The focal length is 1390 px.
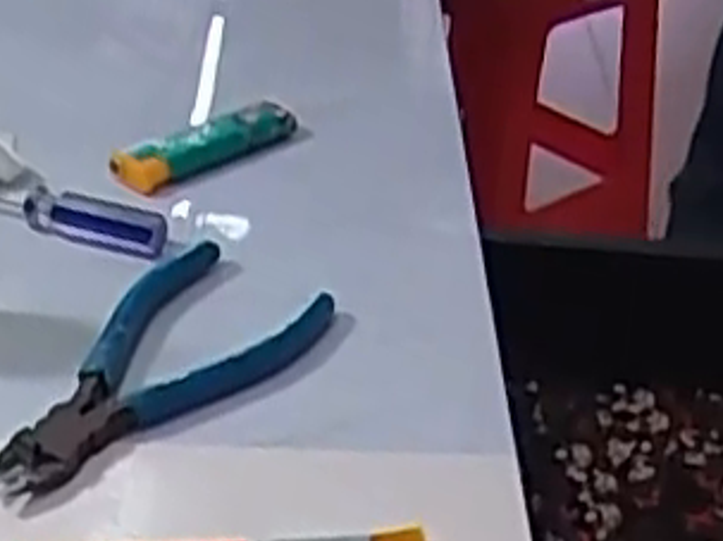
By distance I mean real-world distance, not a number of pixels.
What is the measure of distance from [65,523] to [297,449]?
0.067 meters

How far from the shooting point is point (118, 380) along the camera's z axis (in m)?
0.401

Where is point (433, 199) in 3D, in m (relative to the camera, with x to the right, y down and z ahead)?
(0.026, -0.026, 0.508)

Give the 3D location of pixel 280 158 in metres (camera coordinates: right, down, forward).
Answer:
(-0.031, -0.043, 0.529)

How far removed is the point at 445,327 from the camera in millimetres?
442

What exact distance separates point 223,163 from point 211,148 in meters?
0.010

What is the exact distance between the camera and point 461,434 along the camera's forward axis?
396 mm

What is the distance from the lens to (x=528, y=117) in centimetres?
179.1

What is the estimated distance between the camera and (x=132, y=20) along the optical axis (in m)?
0.826

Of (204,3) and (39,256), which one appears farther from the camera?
(204,3)

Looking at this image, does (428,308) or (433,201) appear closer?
(428,308)

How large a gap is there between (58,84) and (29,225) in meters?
0.404

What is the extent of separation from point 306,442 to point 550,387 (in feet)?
1.678

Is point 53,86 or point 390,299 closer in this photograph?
point 390,299

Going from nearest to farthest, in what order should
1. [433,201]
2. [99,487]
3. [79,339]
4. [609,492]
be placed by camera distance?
[99,487] → [79,339] → [433,201] → [609,492]

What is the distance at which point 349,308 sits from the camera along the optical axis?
0.447 m

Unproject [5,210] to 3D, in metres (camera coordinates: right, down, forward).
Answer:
(-0.121, -0.020, 0.472)

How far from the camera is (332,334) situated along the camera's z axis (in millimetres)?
434

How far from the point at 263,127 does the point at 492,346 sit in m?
0.148

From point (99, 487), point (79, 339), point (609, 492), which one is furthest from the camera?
point (609, 492)

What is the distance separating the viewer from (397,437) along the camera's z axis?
15.59 inches

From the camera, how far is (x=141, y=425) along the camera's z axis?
0.383 meters

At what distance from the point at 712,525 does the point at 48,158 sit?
17.98 inches
